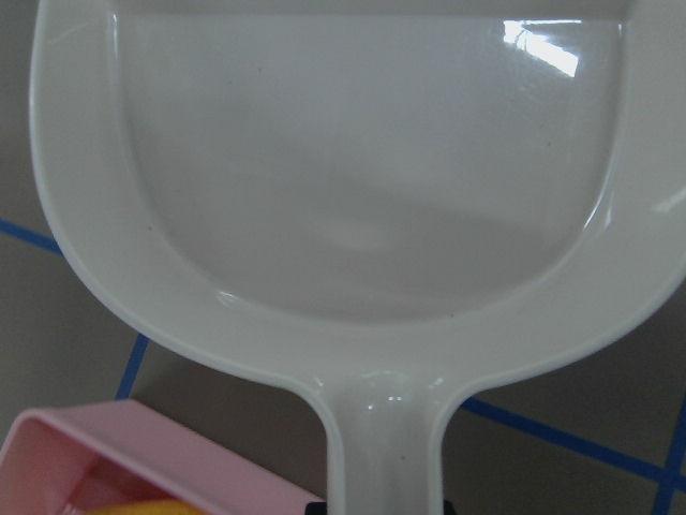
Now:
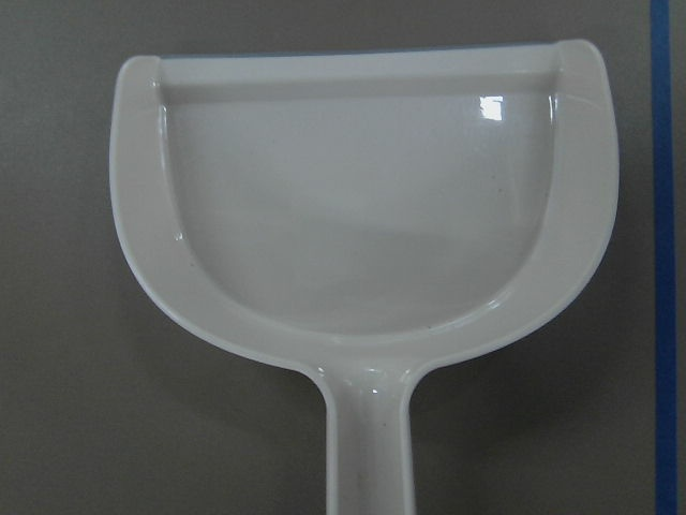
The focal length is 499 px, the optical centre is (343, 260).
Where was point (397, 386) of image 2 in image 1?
moved
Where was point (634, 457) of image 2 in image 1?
out of view
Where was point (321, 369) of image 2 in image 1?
moved
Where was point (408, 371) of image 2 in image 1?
moved
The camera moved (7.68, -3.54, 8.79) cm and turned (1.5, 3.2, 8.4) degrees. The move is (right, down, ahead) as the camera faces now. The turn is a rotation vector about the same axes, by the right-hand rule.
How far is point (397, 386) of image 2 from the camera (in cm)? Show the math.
Match in image 1: it moved, so can't triangulate
Depth ≈ 20.4 cm
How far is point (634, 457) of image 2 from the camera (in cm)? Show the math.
Match in image 1: out of view, so can't triangulate
Depth ≈ 23.5 cm
